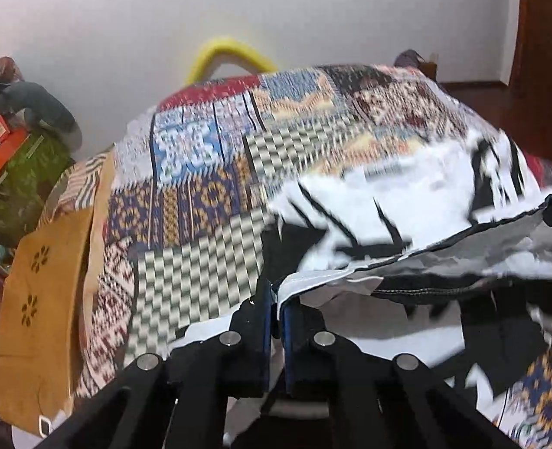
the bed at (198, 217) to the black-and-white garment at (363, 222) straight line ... 250 millimeters
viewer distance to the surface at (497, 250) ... 140 millimeters
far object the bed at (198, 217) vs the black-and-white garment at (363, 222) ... the bed
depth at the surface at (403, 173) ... 274 millimeters
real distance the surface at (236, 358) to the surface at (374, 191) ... 240 millimeters
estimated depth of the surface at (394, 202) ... 251 millimeters
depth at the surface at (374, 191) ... 269 millimeters
